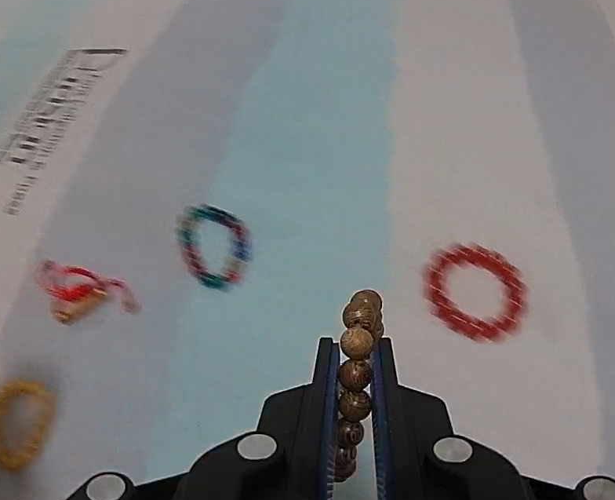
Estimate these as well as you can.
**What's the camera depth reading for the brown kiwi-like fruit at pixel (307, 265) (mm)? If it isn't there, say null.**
null

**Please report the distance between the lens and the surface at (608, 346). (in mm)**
298 millimetres

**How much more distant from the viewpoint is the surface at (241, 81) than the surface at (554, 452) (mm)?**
213 millimetres

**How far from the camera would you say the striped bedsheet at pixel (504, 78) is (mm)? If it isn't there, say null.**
466 millimetres

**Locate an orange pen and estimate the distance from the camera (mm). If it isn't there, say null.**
null

